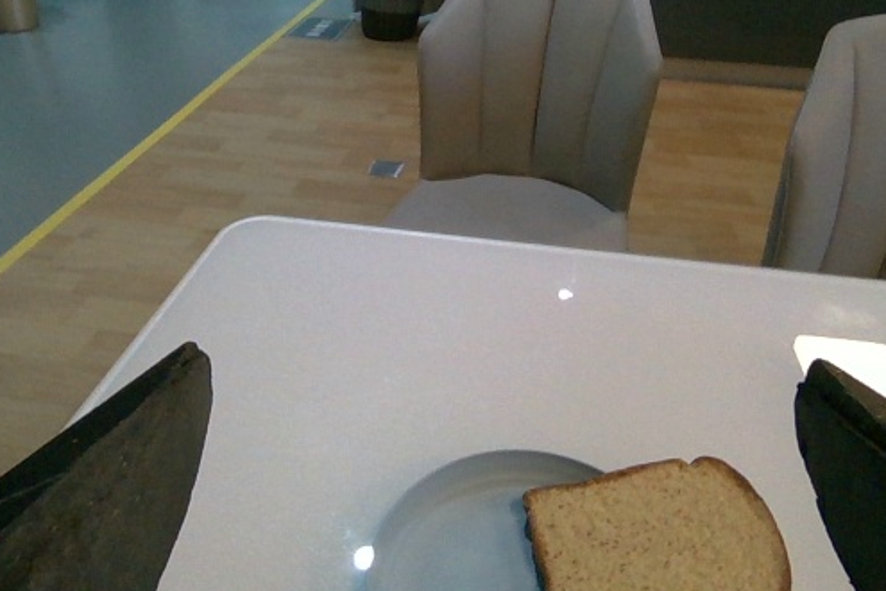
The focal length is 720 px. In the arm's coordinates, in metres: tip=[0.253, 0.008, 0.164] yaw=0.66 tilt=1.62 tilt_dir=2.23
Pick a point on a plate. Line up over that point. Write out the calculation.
Plate: at (439, 565)
Where the gripper would land: below the picture
Gap right in the picture ≈ 0.004 m
Gap up in the picture ≈ 0.220 m
Picture right, in the arm's axes = (cos(yaw), sin(yaw)) = (cos(0.66), sin(0.66)) = (0.790, 0.613)
Picture up, in the arm's axes = (-sin(yaw), cos(yaw)) = (-0.613, 0.790)
Move = gap right × picture right + gap up × picture up = 0.004 × (0.790, 0.613) + 0.220 × (-0.613, 0.790) = (-0.132, 0.176) m
Target = tip + move = (0.253, 0.008) + (-0.132, 0.176) = (0.121, 0.184) m
Distance to move = √((-0.132)² + 0.176²) = 0.220 m
Lined up before moving (within 0.02 m)? 0.220 ≥ 0.02, so no
